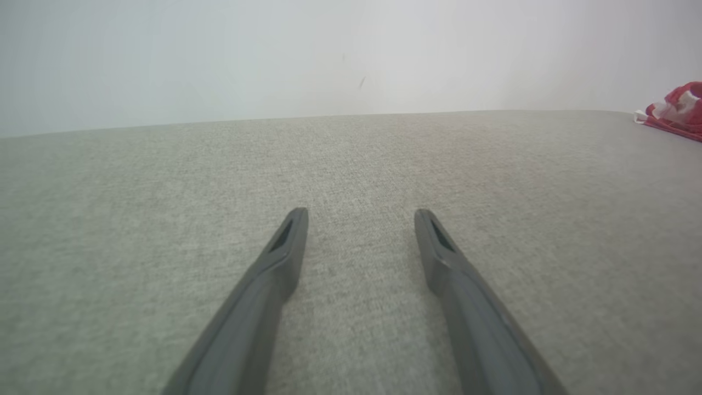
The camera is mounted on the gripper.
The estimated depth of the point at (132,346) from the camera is 6.7cm.
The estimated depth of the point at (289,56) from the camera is 38.6cm.
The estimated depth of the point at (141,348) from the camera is 6.8cm.
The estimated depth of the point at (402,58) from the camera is 44.1cm.
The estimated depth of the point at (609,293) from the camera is 9.3cm.
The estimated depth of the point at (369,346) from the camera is 7.4cm.
